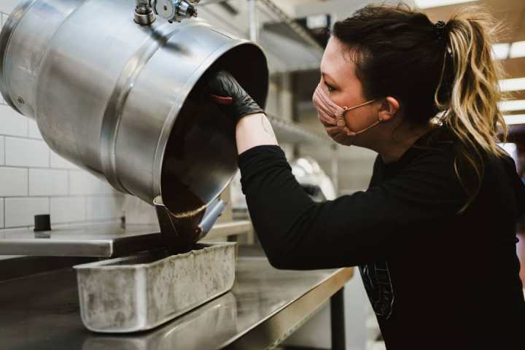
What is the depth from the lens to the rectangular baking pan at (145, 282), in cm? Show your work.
Edges: (79, 302), (235, 276)
Actual size across the view ~ 28.5 cm
Size in pixels = sqrt((235 - 79)**2 + (302 - 276)**2) = 158 px
Focal length ~ 480 px
Depth = focal length * actual size / size in pixels = 480 * 28.5 / 158 = 86.6 cm
